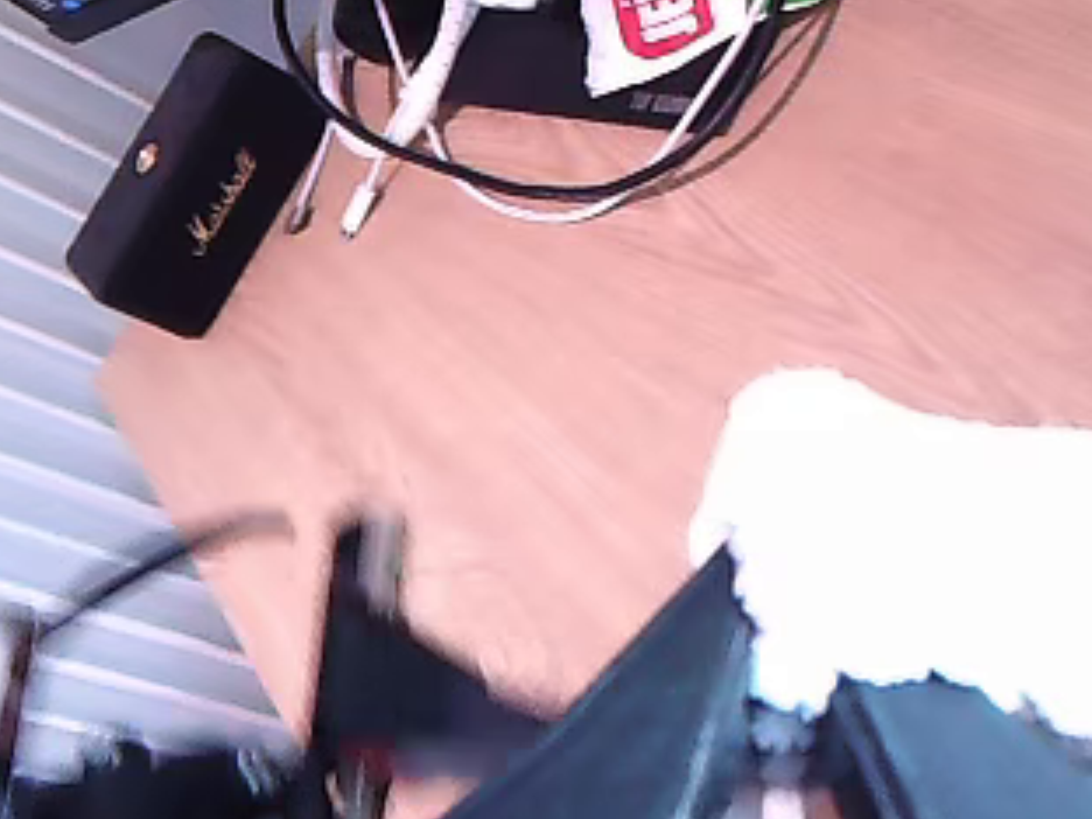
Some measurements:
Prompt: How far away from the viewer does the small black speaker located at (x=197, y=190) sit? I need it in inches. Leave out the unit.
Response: 34.4

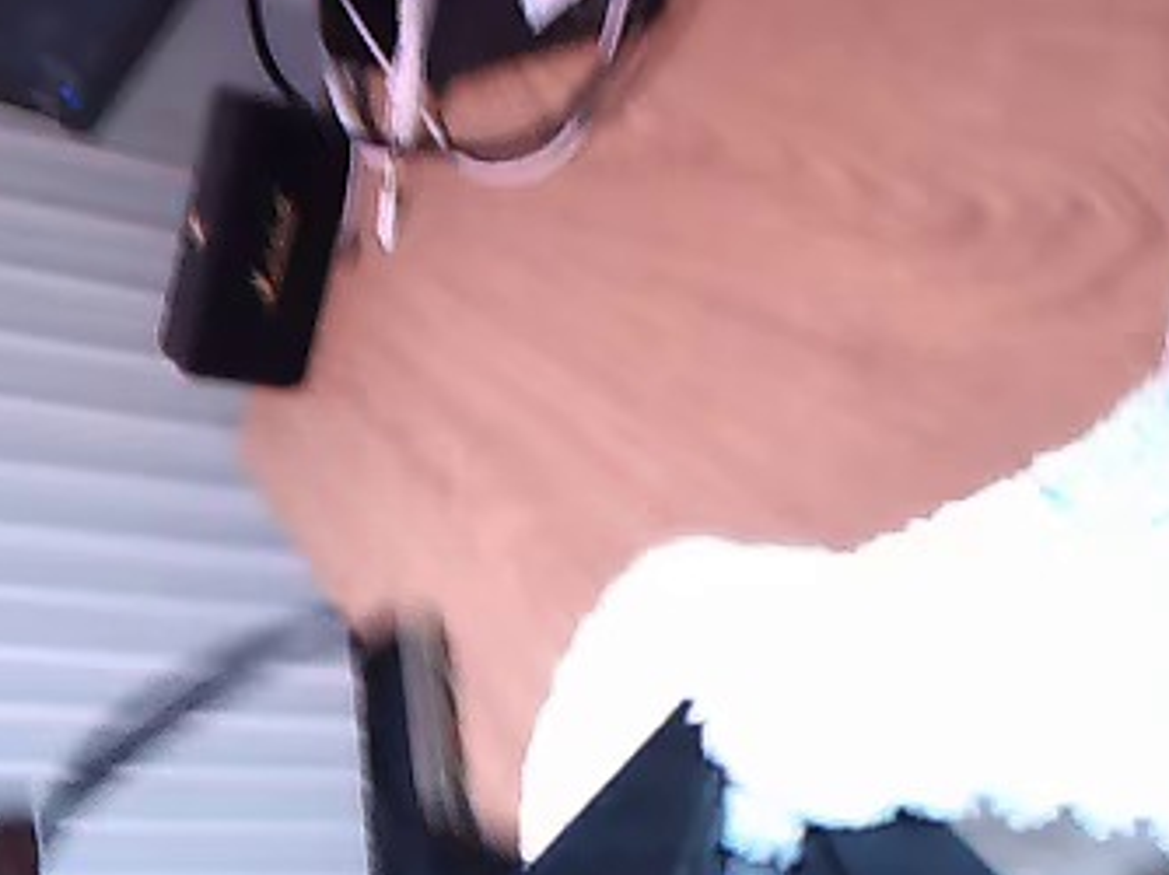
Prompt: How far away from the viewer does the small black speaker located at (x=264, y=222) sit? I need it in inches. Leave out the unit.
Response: 34.0

